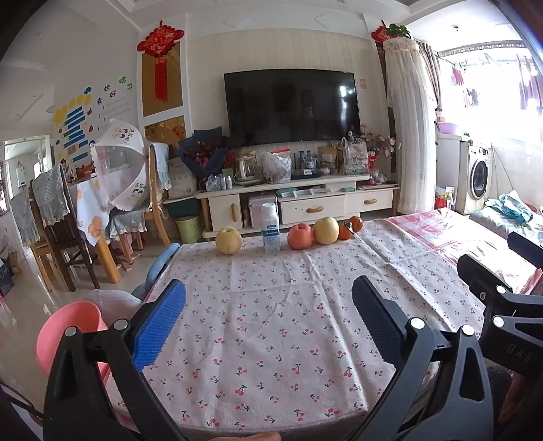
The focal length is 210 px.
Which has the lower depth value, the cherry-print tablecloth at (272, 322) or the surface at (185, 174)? The cherry-print tablecloth at (272, 322).
